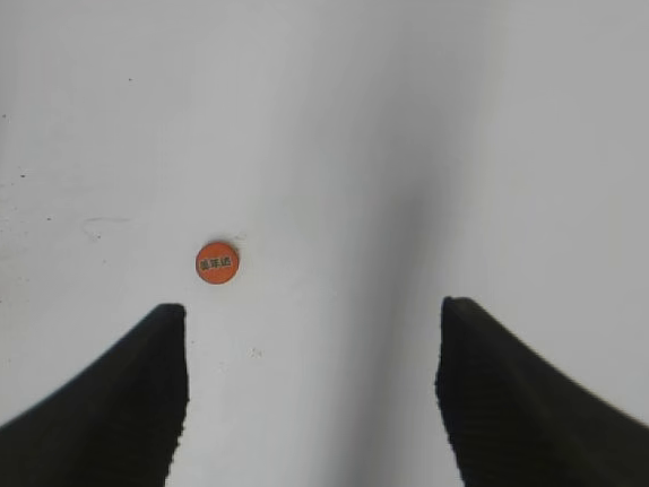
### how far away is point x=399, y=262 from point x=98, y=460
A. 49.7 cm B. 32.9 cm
B

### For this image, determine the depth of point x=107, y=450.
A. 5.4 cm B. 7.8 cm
B

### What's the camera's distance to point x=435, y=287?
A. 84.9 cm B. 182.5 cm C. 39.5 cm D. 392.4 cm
C

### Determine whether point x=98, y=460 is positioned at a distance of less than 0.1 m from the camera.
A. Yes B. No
A

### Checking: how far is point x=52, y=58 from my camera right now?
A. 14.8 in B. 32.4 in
A

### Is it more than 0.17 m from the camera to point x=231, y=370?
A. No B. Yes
B

